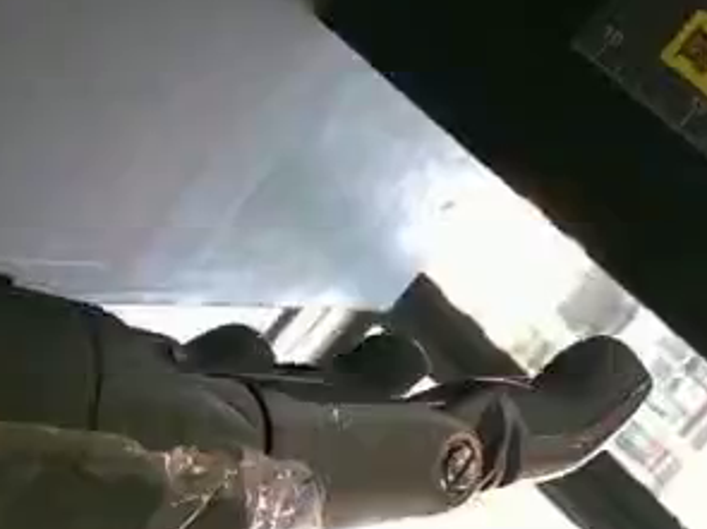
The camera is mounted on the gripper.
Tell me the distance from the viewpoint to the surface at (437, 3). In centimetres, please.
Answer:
About 38.4 cm.
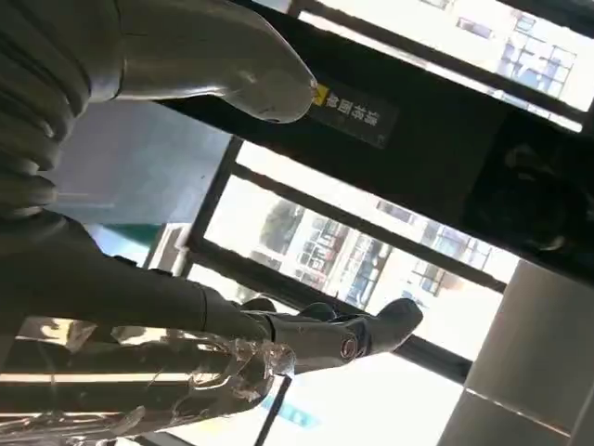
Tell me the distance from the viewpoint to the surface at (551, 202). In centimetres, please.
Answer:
About 40.8 cm.
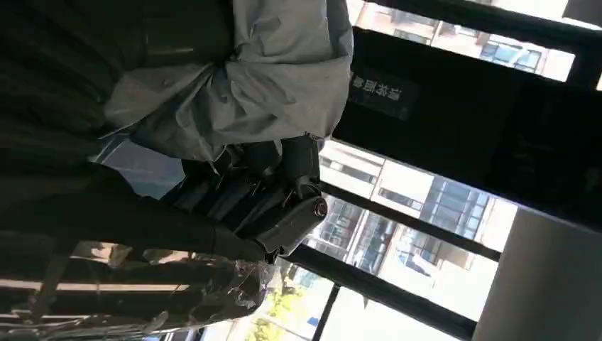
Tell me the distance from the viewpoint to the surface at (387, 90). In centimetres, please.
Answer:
About 38.4 cm.
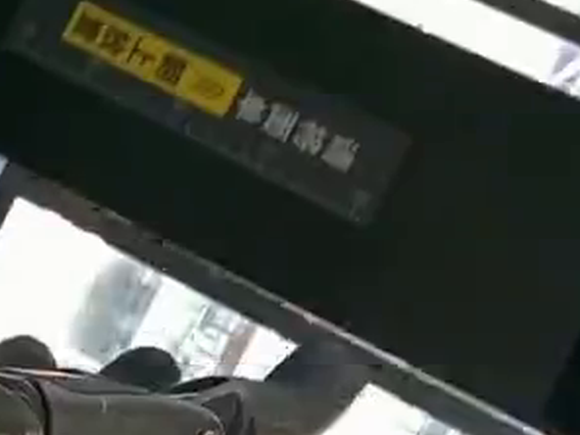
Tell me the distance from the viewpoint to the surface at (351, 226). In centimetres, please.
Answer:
About 41.0 cm.
